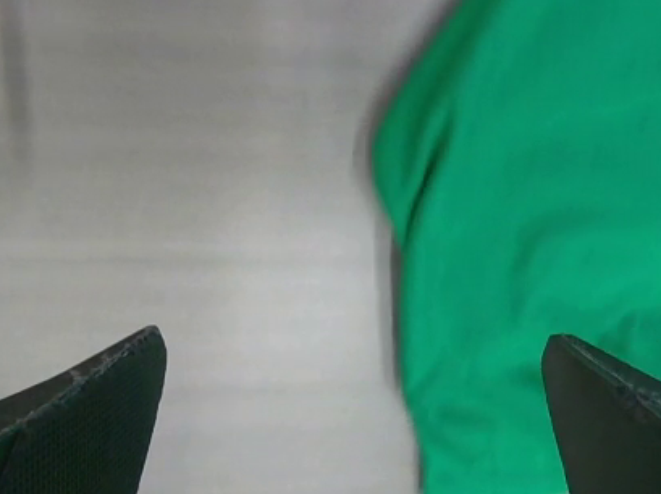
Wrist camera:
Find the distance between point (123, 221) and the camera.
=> 274 millimetres or so.
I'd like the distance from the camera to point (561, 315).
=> It's 297 millimetres away.
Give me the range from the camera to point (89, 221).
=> Maybe 272 millimetres.
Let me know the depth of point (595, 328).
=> Depth: 302 millimetres.
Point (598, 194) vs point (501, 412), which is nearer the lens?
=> point (598, 194)
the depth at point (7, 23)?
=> 247 millimetres.
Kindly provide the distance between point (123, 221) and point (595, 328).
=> That's roughly 224 millimetres.
